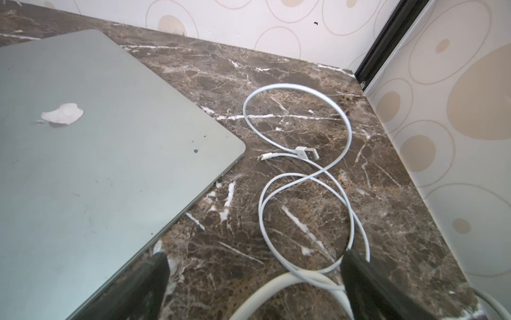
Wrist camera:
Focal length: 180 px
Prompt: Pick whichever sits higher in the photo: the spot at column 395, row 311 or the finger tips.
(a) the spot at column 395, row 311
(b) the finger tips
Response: b

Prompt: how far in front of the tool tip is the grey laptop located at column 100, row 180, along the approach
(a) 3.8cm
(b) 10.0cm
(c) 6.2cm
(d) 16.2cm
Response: c

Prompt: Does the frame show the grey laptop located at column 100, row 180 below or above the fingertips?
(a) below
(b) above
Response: b

